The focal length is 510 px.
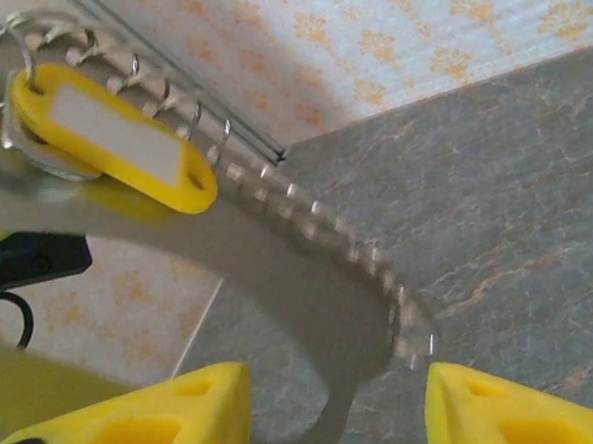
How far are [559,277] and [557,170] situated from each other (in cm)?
11.0

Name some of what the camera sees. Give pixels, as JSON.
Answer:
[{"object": "keyring", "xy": [119, 139]}]

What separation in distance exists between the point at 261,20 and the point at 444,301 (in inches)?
17.75

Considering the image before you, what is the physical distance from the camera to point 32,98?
0.101 meters

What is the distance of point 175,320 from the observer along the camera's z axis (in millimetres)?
846

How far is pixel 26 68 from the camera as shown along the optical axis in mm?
104

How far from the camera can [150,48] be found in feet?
2.718

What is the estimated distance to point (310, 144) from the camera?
2.772ft

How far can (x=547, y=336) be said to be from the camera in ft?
1.200

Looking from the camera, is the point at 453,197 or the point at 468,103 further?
the point at 468,103

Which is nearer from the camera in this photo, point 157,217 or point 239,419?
point 239,419

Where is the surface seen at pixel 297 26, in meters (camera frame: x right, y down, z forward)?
(0.001, -0.259, 0.666)

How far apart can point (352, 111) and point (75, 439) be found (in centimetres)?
73.6

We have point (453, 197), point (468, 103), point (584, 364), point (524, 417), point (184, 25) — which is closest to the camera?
point (524, 417)

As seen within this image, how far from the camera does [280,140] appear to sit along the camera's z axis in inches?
36.85

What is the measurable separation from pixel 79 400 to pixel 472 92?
1.915ft

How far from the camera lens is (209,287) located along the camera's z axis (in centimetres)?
88.4

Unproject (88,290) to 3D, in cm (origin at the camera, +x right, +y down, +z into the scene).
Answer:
(-30.0, 9.8, 77.0)
